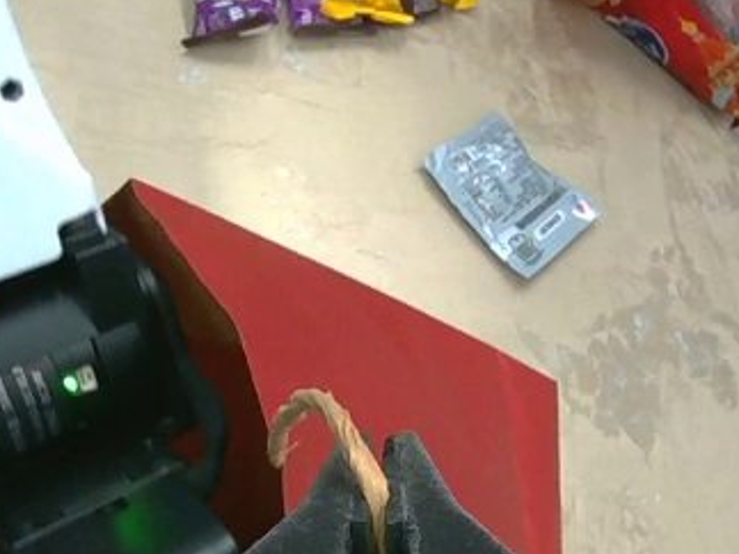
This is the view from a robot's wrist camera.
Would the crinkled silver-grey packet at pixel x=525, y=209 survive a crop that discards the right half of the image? no
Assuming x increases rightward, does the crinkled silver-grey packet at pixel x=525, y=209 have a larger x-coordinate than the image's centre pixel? yes
